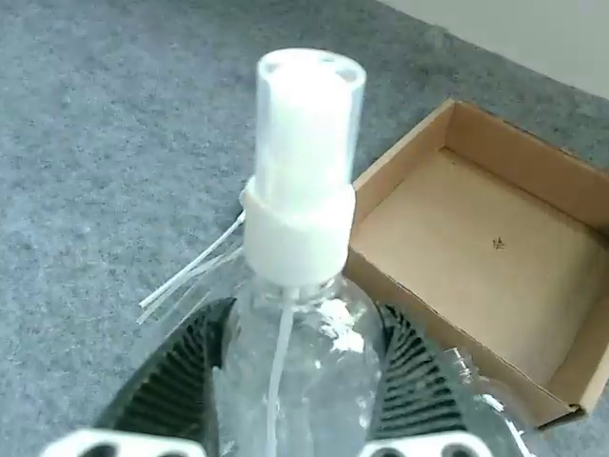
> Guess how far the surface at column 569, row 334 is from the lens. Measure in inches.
9.6
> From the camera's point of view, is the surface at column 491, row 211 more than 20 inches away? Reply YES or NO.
NO
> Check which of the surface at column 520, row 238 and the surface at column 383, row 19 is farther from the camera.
surface at column 383, row 19
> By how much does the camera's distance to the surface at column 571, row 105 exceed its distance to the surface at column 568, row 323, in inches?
5.0
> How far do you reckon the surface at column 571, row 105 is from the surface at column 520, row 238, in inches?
6.7
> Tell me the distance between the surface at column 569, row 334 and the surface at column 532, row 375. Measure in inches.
1.5
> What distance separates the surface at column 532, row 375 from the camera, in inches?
9.0
